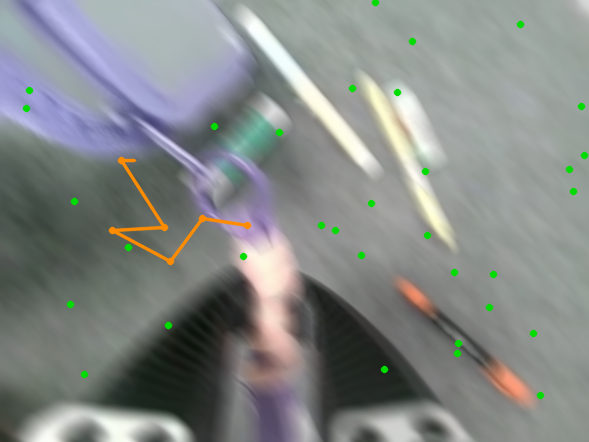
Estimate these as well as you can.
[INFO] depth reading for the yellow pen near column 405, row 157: 12.4 inches
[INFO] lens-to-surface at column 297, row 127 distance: 11.9 inches
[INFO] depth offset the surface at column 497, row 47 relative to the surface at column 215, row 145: 2.7 inches
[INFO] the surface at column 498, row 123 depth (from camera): 13.7 inches
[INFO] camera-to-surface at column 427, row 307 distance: 12.2 inches
